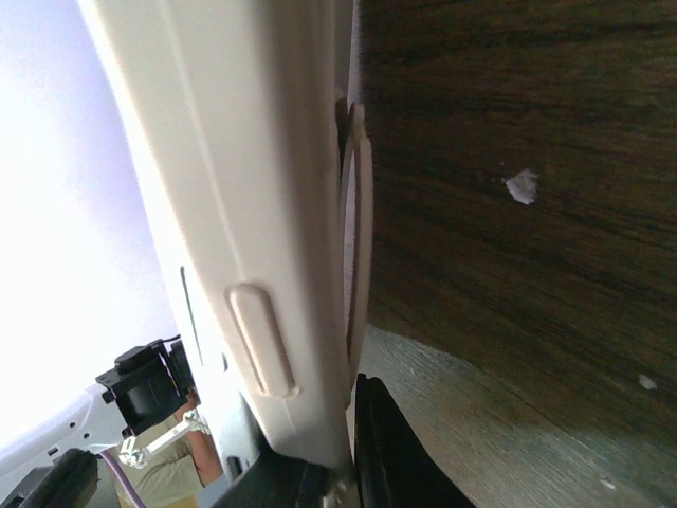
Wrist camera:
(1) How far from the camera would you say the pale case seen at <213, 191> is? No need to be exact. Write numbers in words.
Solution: Four centimetres.
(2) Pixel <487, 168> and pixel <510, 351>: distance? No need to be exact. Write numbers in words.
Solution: Four centimetres.
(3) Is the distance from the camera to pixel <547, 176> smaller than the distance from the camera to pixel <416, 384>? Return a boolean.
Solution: True
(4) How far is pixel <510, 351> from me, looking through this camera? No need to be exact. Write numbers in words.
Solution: Nine centimetres.
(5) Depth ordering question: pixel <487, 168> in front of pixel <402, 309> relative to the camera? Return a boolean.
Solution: True
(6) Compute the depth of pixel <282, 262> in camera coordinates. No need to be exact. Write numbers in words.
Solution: Four centimetres.
